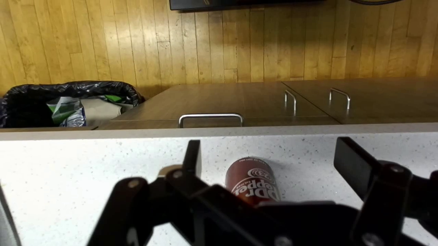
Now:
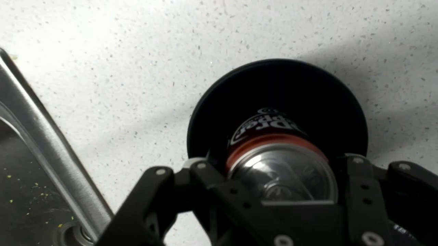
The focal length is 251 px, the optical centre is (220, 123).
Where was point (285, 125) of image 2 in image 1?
moved
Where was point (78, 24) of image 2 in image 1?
[45, 182]
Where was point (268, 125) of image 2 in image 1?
moved
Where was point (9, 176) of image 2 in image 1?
out of view
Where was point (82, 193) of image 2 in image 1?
out of view
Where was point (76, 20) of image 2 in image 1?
[44, 179]
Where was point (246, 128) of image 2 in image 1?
moved
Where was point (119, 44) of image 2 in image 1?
[69, 201]
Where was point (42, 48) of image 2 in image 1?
[13, 185]
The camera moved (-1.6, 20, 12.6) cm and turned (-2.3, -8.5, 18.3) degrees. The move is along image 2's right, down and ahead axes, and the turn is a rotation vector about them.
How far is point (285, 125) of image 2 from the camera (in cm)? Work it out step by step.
In image 1: it moved, so can't triangulate
Estimated depth ≈ 13.9 cm
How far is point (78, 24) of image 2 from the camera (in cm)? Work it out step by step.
In image 1: (45, 182)
Lens distortion: small
Without the rotation = (45, 182) rotated by (2.3, 8.5, -18.3) degrees = (119, 209)
Shift in y = 209 - 24 = 185 px
Pixels from centre = 209 - 123 = 86 px
Depth = (focal length × move down - pixels from centre × move ahead) / shift = (251 × 20 - 86 × 12.6) / 185 = (5020 - 1083.6) / 185 = 3936.4 / 185 = 21.3 cm
